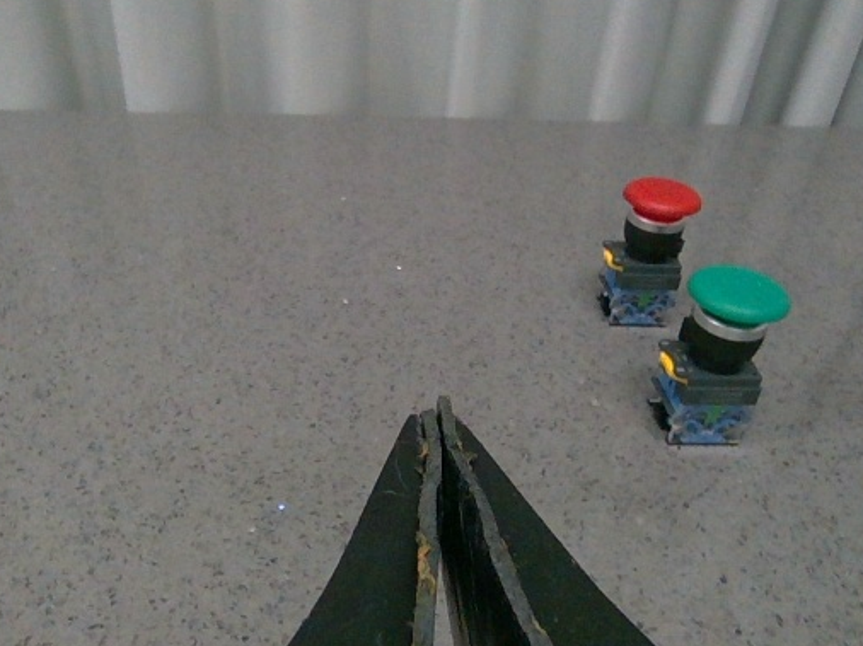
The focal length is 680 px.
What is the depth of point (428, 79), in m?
0.653
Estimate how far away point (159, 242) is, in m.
0.448
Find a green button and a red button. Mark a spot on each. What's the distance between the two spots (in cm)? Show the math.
Green button: pixel (744, 299), depth ~ 27.1 cm
Red button: pixel (660, 198), depth ~ 34.3 cm
Difference in the image plane ~ 4.9 cm
Depth difference = 34.3 - 27.1 = 7.2 cm
Straight-line distance = sqrt(difference in the image plane**2 + depth difference**2) = sqrt(4.9**2 + 7.2**2) = 8.7 cm
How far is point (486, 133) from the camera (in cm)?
63.5
